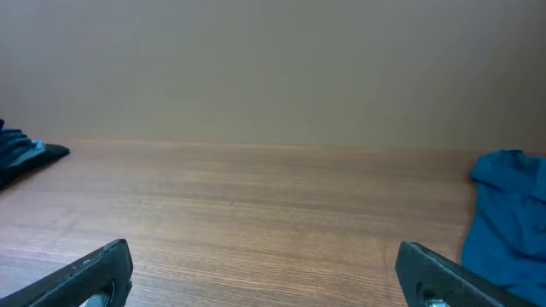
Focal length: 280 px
depth reading for the blue garment at (505,244): 0.317 metres
the blue garment at (505,244) left-right relation to gripper: Right
